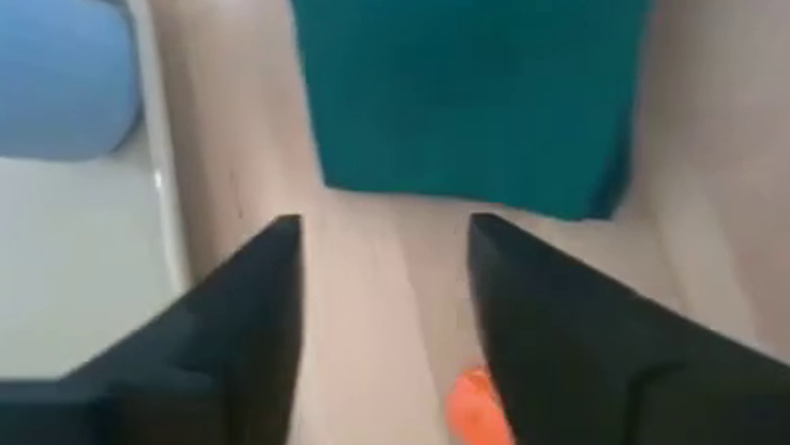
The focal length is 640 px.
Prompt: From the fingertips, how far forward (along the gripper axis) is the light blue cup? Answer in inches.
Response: 6.2

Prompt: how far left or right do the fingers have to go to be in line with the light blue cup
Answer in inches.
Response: 5.5 to the left

